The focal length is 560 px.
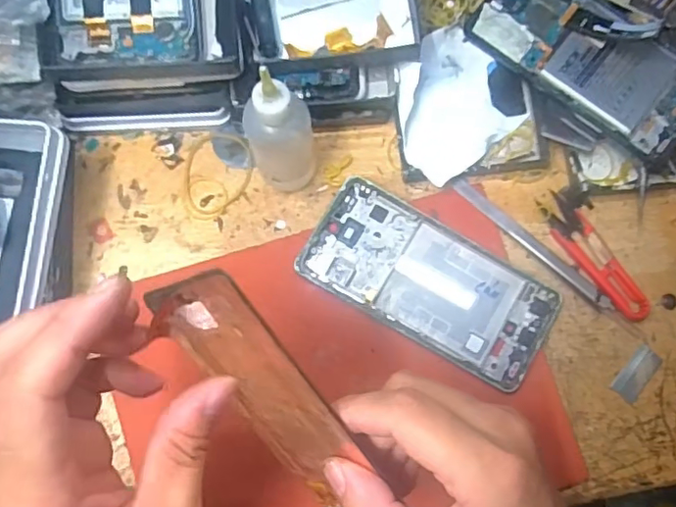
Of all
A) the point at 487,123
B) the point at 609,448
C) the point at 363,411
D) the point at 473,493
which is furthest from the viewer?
the point at 487,123

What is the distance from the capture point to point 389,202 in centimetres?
36.6

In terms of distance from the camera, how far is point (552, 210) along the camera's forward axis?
369 mm

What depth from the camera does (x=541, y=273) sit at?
360 millimetres

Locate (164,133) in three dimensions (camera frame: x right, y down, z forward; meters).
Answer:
(-0.106, -0.073, 0.391)

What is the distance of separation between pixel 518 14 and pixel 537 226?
0.451 feet

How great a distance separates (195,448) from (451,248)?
20.1 cm

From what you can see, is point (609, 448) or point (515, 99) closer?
point (609, 448)

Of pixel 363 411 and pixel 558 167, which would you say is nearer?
pixel 363 411

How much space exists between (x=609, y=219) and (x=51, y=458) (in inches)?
13.36

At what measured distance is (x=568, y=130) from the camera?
1.183 ft

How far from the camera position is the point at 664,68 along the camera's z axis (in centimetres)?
34.9

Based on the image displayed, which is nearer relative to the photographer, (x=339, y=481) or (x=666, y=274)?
(x=339, y=481)

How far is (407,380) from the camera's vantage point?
0.23m

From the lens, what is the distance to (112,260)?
37.4 cm

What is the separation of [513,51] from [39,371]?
320 millimetres

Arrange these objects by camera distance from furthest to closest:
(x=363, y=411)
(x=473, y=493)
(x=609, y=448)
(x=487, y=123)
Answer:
(x=487, y=123), (x=609, y=448), (x=363, y=411), (x=473, y=493)

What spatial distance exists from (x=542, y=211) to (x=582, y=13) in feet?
0.42

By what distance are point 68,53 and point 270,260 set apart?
0.485ft

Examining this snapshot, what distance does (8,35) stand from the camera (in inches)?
12.72

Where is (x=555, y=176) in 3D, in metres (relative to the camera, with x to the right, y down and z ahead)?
(0.150, -0.053, 0.376)

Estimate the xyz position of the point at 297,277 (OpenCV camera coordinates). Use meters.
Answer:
(-0.022, 0.016, 0.354)

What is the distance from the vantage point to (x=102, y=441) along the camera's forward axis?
0.25m
